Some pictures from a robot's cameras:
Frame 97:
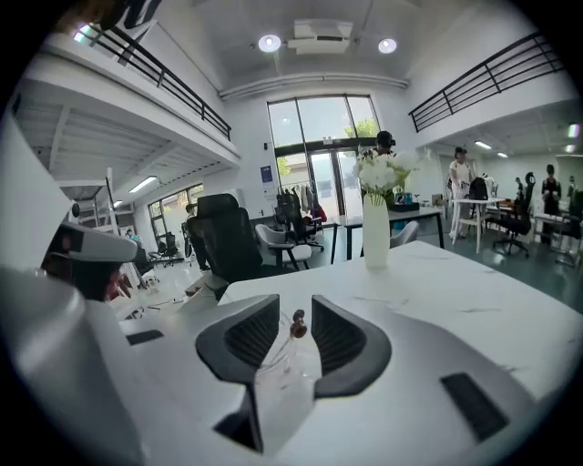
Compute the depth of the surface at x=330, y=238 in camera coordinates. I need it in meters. Approximately 3.20 metres.
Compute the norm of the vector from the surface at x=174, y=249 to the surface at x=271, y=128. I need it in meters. Approximately 5.17 metres.
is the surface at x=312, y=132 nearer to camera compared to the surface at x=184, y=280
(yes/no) No.
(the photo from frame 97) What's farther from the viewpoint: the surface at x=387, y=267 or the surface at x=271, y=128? The surface at x=271, y=128.
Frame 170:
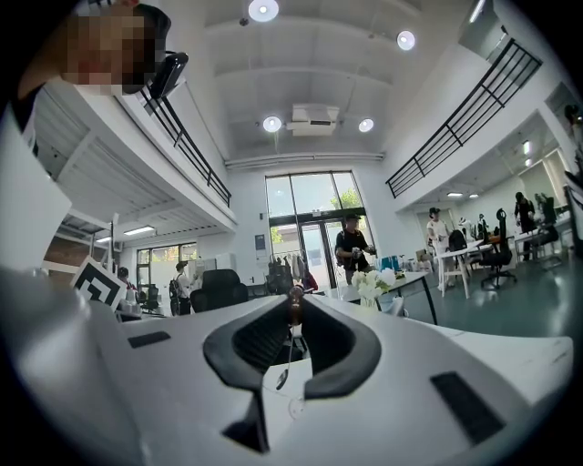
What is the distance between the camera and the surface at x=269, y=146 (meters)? Approximately 4.63 metres.
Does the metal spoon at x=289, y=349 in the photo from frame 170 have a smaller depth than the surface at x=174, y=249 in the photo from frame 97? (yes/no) Yes.
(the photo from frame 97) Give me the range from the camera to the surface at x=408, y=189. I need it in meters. Approximately 3.34 metres.
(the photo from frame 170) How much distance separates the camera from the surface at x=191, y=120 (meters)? Approximately 2.20 metres.
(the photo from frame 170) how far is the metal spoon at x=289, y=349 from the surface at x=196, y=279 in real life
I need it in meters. Approximately 3.33 metres.
